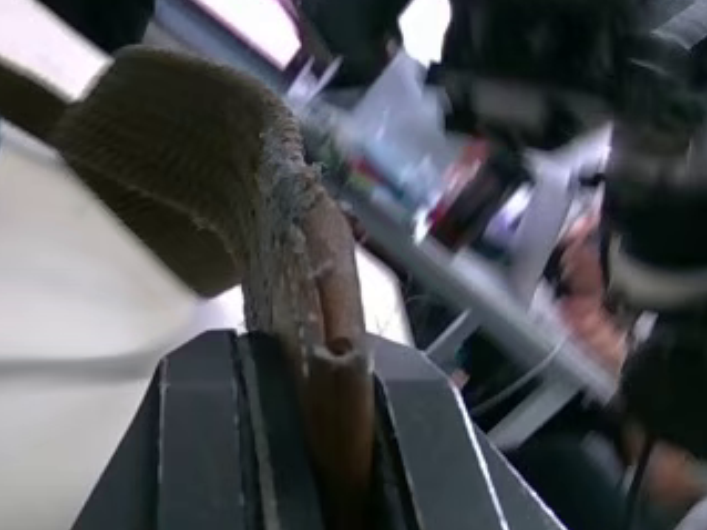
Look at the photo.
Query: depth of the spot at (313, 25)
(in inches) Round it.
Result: roughly 10 in
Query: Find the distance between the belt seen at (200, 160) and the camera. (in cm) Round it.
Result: roughly 12 cm
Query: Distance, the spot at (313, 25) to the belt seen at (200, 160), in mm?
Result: roughly 147 mm
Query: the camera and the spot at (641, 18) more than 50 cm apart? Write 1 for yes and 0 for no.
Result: 0
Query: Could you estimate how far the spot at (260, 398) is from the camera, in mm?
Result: roughly 72 mm
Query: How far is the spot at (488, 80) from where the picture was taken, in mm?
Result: roughly 262 mm
